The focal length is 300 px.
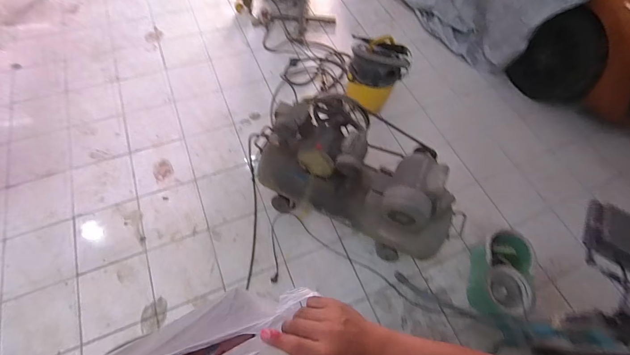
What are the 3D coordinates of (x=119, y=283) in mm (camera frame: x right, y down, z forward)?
(-920, 496, 1390)

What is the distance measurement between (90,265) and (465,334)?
1805mm

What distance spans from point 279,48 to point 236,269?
5.402 feet

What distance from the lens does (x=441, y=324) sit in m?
1.400

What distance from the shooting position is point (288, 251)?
1517 millimetres

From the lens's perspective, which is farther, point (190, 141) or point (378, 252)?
point (190, 141)

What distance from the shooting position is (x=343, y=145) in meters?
0.996

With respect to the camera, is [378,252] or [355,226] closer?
[355,226]

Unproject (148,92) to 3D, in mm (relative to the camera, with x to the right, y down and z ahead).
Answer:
(-1135, -576, 2014)

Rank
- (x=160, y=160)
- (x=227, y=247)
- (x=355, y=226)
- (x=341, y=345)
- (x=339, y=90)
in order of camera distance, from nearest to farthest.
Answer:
(x=341, y=345), (x=355, y=226), (x=227, y=247), (x=160, y=160), (x=339, y=90)

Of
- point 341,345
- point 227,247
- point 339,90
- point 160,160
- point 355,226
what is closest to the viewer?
point 341,345

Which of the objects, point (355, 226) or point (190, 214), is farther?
point (190, 214)

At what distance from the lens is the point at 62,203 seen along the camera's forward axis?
1.604 meters

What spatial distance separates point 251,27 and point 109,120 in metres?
1.288

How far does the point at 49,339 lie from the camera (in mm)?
1281

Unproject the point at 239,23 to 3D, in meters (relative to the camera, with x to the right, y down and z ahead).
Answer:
(-0.615, -1.254, 2.419)

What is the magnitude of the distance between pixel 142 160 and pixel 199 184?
1.305ft

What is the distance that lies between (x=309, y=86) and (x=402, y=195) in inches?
51.92

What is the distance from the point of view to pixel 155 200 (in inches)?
63.82

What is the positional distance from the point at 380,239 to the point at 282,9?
200.2cm

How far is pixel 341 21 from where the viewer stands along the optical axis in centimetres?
256.3

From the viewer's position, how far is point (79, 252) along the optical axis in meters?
1.477

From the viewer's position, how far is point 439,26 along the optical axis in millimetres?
2474
